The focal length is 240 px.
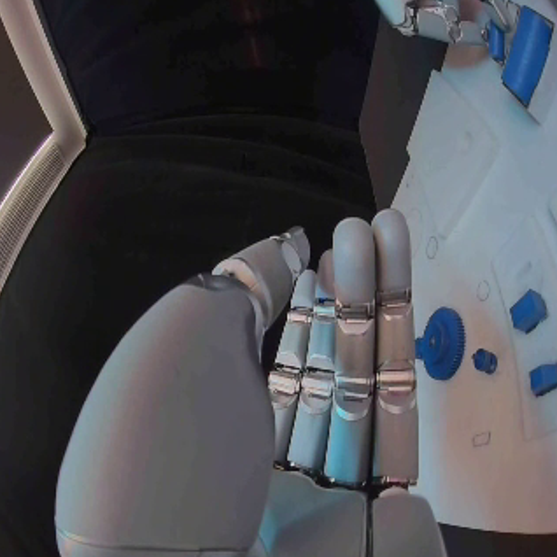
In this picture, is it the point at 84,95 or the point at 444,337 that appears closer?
the point at 444,337

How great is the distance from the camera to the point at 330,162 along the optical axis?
2.968 ft

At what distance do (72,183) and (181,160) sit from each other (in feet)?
2.500

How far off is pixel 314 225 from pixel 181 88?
39.14 inches

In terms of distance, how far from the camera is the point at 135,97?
1.140m

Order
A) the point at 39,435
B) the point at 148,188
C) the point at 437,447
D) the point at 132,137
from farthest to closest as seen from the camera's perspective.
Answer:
the point at 132,137, the point at 148,188, the point at 39,435, the point at 437,447

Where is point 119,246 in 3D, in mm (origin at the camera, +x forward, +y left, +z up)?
(753, 582, 117)

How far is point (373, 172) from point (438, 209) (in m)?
0.314

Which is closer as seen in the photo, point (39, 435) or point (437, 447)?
point (437, 447)

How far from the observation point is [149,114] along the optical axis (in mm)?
1194

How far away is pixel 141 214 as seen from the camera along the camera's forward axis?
815 millimetres

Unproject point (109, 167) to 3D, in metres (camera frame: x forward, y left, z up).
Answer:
(1.010, 0.864, 0.514)

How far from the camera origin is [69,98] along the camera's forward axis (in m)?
1.108

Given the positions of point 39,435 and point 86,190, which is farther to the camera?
point 86,190

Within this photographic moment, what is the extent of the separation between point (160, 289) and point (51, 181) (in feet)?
4.062

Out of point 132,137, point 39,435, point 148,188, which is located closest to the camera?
point 39,435

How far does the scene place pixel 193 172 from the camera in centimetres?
89.5

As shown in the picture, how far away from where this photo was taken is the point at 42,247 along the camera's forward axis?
0.807 meters

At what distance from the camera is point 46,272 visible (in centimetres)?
73.5

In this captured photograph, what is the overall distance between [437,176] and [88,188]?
4.579ft

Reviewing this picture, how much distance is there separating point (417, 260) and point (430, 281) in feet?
0.145

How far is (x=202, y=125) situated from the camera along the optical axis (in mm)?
1064

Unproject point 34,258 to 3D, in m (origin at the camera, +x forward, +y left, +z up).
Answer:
(0.781, 1.210, 0.144)
